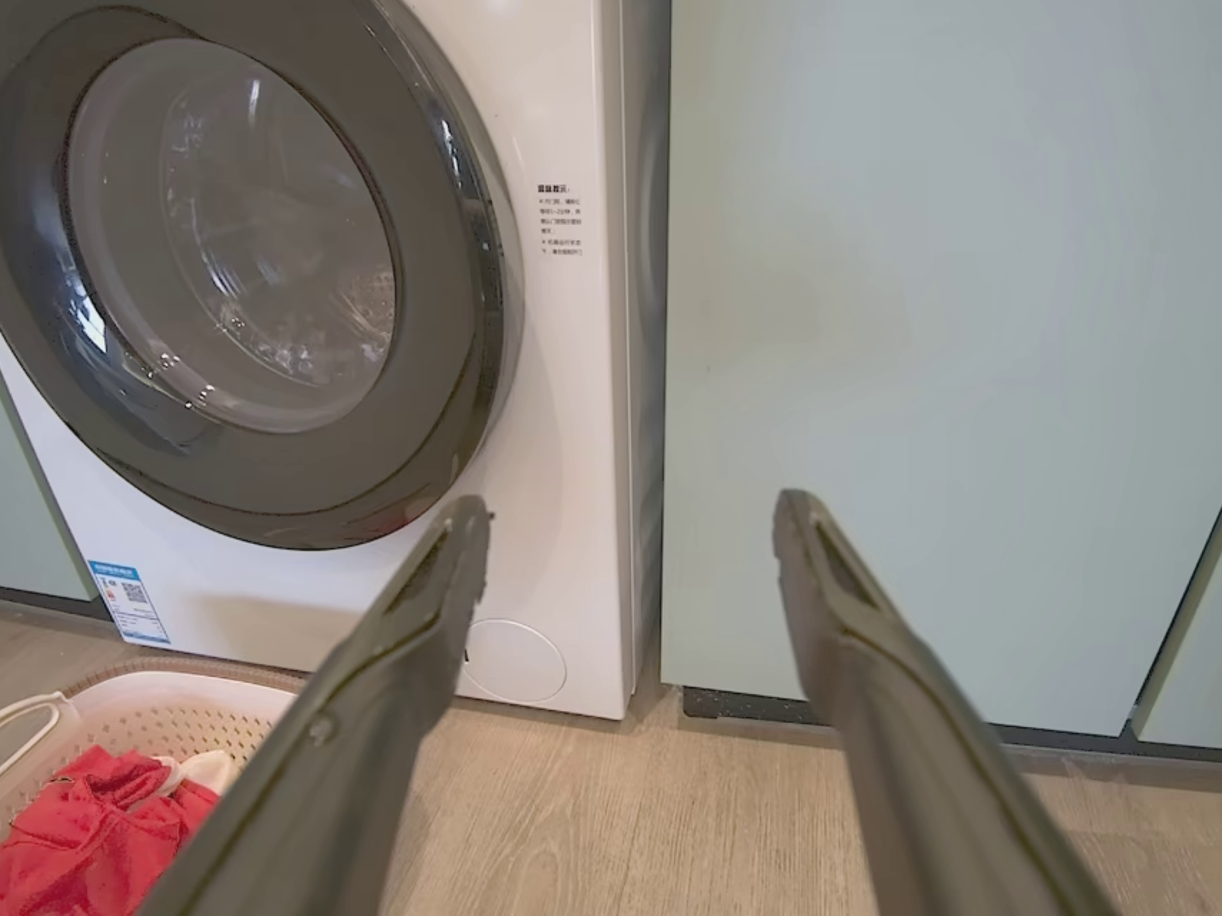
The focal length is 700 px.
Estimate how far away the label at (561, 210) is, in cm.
46.0
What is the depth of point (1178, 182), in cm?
40.7
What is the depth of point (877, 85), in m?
0.412
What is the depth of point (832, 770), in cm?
66.3
